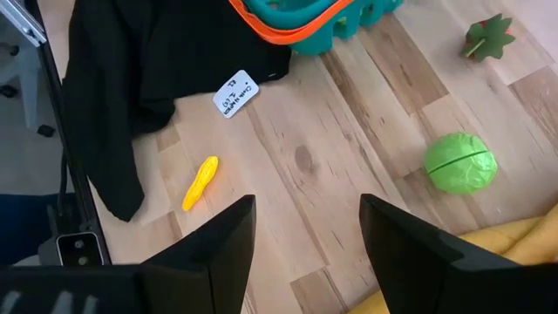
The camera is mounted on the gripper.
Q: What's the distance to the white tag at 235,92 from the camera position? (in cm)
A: about 31.6 centimetres
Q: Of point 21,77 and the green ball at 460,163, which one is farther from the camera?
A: point 21,77
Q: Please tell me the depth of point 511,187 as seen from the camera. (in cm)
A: about 24.4 centimetres
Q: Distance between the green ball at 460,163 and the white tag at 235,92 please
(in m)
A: about 0.228 metres
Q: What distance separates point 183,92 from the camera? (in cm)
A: about 33.1 centimetres
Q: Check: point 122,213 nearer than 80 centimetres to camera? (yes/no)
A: yes
